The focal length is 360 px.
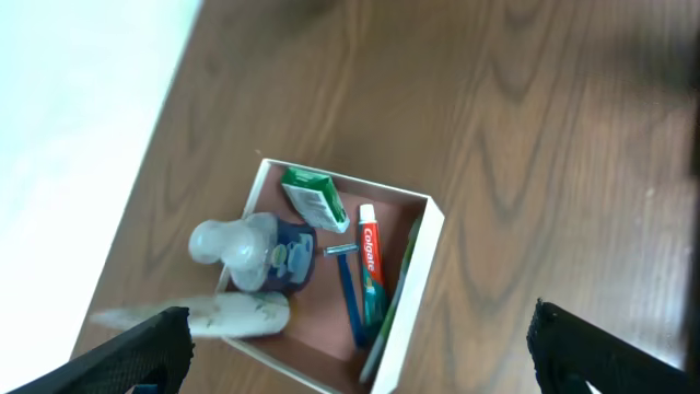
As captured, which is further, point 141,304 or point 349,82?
point 141,304

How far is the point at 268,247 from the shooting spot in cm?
34.8

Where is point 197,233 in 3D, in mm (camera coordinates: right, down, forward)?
(-133, 31, 303)

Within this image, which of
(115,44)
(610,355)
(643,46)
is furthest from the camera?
(115,44)

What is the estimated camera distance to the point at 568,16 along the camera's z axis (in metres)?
0.403

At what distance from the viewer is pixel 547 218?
36.0 cm

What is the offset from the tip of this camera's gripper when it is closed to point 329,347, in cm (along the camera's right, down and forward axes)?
(-2.5, 13.8, 31.1)

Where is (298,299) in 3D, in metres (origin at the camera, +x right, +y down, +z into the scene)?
(-0.066, 0.124, 0.434)

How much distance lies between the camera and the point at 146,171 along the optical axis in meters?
0.595

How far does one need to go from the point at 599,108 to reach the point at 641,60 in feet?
0.211

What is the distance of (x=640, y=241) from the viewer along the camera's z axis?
32.7 centimetres

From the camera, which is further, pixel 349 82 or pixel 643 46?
pixel 349 82

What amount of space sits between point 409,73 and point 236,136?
272 millimetres

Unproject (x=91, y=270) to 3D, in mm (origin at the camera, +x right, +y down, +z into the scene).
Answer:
(-413, 115, 557)

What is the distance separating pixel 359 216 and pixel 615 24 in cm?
35.2

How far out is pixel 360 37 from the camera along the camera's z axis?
1.647ft

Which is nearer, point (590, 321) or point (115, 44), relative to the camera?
point (590, 321)

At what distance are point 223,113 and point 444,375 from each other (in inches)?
18.86

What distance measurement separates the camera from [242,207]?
1.650 feet

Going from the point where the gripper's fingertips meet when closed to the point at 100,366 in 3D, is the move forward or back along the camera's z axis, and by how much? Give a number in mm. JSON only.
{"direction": "back", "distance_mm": 28}

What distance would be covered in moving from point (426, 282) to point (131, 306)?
0.444 meters

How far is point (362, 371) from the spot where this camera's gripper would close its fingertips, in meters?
0.297

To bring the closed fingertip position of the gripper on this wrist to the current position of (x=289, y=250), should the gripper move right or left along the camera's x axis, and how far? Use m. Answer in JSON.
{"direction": "left", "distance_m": 0.066}

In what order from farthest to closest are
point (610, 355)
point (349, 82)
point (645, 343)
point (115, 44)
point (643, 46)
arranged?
point (115, 44), point (349, 82), point (643, 46), point (645, 343), point (610, 355)

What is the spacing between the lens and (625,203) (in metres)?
0.338

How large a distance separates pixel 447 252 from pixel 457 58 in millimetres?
240

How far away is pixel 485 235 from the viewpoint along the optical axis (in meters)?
0.377
